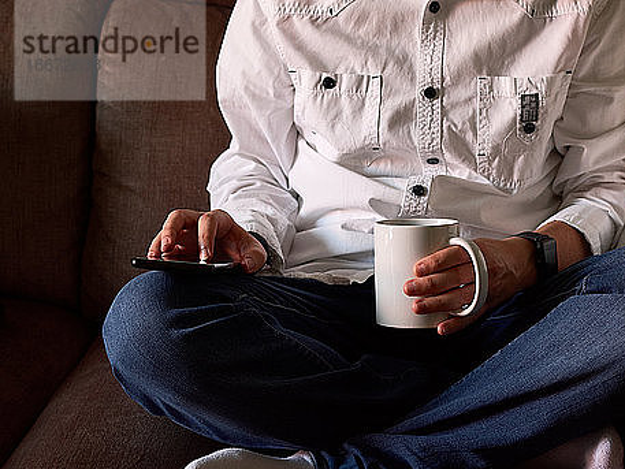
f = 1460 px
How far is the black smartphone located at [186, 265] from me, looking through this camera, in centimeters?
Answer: 145.7 centimeters
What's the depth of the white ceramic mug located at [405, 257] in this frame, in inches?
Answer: 56.0 inches
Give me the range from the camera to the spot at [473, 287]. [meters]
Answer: 1.456 meters
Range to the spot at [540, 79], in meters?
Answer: 1.664 meters
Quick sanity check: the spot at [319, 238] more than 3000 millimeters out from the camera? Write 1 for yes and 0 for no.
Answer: 0
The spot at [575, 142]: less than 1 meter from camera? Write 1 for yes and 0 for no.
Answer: 0
